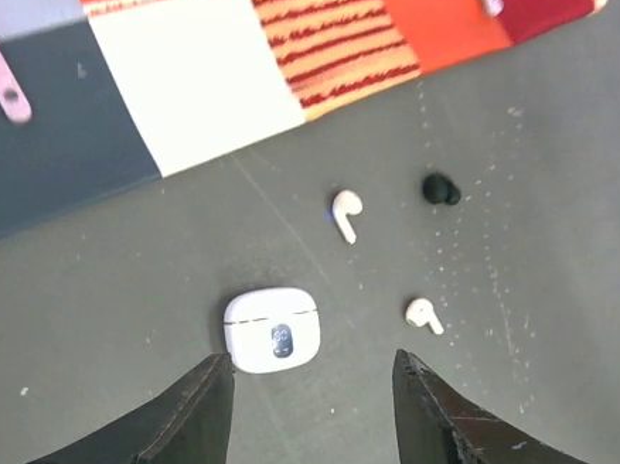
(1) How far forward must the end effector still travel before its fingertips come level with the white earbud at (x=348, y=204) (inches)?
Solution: 7.0
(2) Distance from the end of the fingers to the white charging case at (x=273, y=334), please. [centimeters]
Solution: 14.9
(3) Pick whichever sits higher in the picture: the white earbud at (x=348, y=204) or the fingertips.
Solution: the white earbud at (x=348, y=204)
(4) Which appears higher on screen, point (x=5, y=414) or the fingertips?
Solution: the fingertips
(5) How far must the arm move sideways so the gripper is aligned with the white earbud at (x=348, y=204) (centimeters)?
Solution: right: 2.2
